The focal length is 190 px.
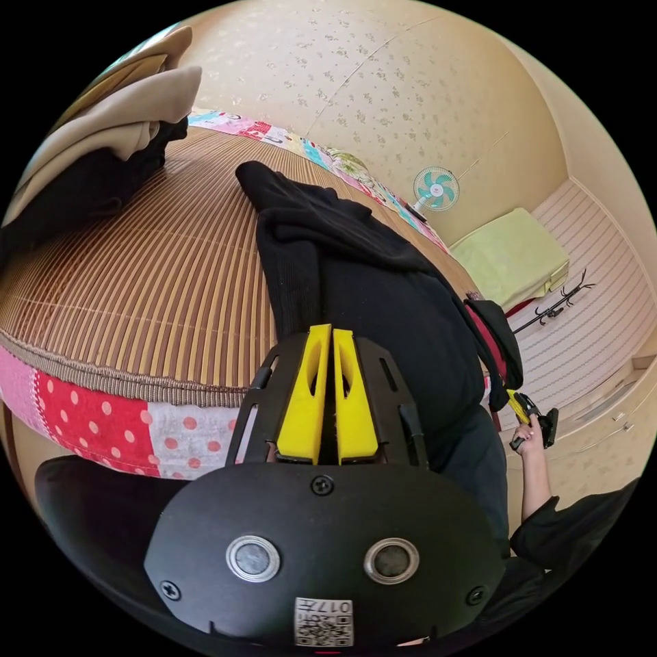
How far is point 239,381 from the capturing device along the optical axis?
11.4 centimetres

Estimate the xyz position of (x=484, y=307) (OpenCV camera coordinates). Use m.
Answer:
(0.634, -0.113, 0.643)

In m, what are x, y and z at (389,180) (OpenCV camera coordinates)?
(0.503, -1.328, 1.298)

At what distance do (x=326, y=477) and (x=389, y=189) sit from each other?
1.932 metres

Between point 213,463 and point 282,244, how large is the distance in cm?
20.8

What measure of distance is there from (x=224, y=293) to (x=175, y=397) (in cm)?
8.6

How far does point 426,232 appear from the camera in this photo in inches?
44.70

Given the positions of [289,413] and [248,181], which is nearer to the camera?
[289,413]

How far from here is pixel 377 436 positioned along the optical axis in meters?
0.065

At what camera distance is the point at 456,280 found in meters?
0.818

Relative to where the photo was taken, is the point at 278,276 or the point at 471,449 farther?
the point at 471,449

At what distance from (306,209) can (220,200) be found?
12.0 cm

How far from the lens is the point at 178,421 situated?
0.087 m

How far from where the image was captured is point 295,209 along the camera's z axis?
20.2 cm

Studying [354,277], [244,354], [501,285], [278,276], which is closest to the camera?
[244,354]

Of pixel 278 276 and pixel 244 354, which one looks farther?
pixel 278 276

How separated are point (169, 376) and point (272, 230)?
174 mm

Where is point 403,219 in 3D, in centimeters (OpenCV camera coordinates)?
(39.0, -62.3, 89.0)

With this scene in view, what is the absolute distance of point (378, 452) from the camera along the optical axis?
0.199ft

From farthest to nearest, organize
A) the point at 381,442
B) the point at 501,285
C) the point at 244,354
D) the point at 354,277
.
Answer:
the point at 501,285 > the point at 354,277 > the point at 244,354 > the point at 381,442

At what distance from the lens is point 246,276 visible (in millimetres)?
159

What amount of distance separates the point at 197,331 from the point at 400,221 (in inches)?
38.44

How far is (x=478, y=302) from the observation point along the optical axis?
0.643 m
